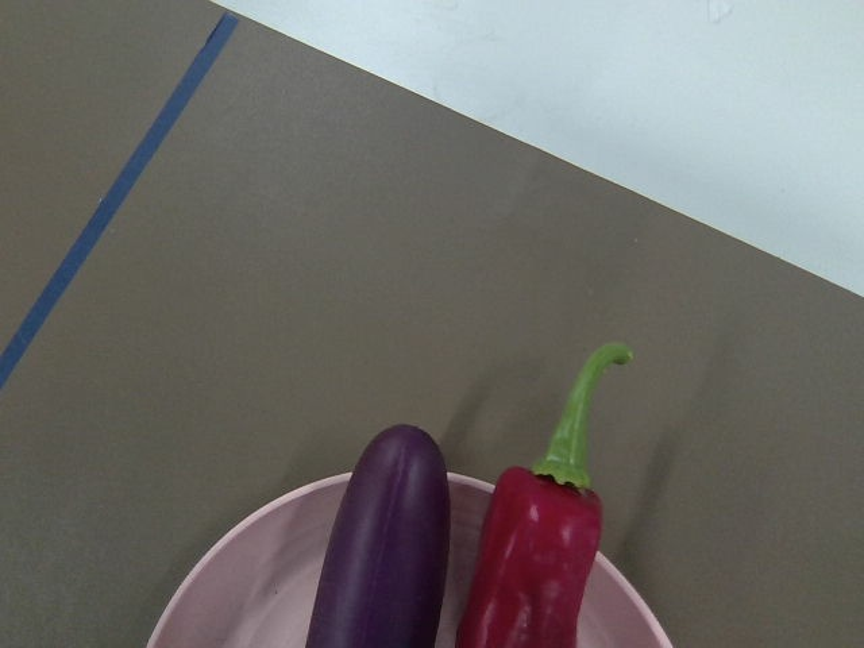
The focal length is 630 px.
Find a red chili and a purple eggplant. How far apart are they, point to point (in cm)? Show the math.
Red chili: pixel (544, 516), depth ≈ 18.4 cm
Purple eggplant: pixel (380, 597), depth ≈ 18.8 cm
Offset in the image plane ≈ 5.5 cm
Depth offset = 18.8 - 18.4 = 0.4 cm
Total distance = sqrt(offset in the image plane^2 + depth offset^2) = sqrt(5.5^2 + 0.4^2) = 5.5 cm
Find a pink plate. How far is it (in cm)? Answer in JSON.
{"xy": [247, 594], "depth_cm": 24.4}
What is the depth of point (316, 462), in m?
0.264
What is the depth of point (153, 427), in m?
0.280
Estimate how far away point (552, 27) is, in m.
0.395
